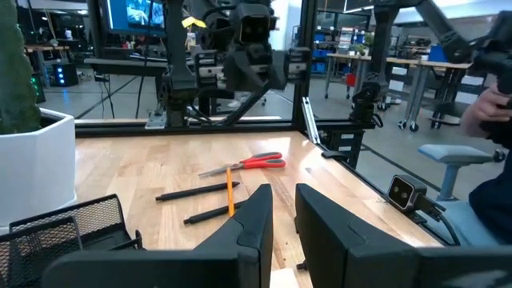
If you guide a person sharing the camera's view toward the organizer seen at <97, 214> by clock directions, with 12 straight ahead, is it closer to 3 o'clock or 9 o'clock? 9 o'clock
If only the left half of the picture were kept, would the part of the organizer seen at <97, 214> be cropped out? no
